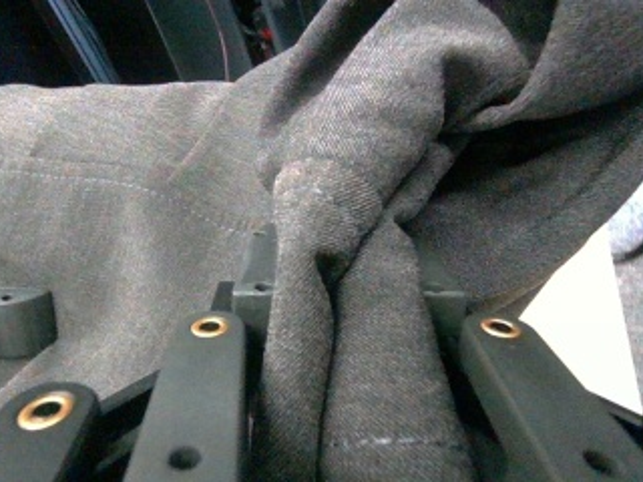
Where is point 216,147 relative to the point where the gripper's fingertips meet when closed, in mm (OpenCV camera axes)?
(-34, -37, 26)

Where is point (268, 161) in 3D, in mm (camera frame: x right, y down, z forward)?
(-13, -19, 106)

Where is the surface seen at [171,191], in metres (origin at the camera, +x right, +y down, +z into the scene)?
(-0.047, -0.015, 0.132)

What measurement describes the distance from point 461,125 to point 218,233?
71mm

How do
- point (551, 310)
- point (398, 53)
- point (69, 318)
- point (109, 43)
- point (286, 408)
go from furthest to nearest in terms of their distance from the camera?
point (109, 43)
point (551, 310)
point (69, 318)
point (398, 53)
point (286, 408)

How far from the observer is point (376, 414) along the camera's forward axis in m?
0.063

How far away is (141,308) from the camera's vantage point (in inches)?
5.03

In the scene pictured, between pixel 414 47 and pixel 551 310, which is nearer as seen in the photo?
pixel 414 47

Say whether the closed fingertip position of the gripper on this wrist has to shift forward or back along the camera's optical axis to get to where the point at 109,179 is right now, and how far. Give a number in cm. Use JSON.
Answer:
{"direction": "forward", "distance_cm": 2.2}

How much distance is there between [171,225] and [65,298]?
1.68 inches

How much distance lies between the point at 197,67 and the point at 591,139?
1708mm

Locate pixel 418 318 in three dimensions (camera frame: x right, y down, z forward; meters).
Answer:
(0.016, 0.013, 0.074)

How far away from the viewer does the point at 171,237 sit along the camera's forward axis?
129 millimetres

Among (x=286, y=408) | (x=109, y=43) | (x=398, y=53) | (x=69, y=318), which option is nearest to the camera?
(x=286, y=408)

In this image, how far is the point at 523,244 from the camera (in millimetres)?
100

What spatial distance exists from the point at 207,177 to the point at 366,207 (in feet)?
0.226

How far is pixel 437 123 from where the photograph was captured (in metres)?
0.082

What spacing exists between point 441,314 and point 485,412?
0.67 inches

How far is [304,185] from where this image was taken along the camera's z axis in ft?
0.274

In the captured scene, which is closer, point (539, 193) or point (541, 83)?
point (541, 83)

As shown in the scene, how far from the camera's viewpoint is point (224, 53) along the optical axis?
5.169 feet

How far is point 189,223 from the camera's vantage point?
128 mm

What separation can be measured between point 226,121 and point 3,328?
0.097 meters

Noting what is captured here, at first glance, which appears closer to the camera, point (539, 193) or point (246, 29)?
point (539, 193)

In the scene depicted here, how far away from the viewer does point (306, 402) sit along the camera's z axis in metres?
0.065

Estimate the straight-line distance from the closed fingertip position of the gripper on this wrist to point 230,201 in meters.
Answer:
0.036

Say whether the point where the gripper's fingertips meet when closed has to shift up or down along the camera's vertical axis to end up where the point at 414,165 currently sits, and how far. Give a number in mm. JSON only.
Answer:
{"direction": "up", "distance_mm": 21}
